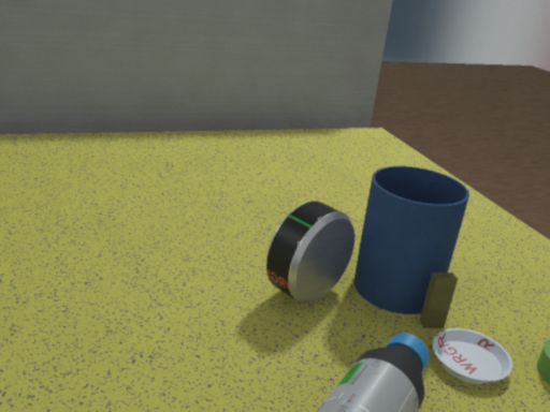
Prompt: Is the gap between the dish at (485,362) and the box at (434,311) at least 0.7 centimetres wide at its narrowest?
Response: Yes.

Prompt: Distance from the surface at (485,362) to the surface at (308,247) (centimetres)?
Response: About 16.4 centimetres.

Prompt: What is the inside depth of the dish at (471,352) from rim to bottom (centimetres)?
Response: About 0.7 centimetres.

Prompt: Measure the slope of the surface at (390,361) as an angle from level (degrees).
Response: About 1 degree.

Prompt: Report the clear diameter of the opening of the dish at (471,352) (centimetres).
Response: About 5.6 centimetres.

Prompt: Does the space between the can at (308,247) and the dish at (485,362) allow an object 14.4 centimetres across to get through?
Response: No.

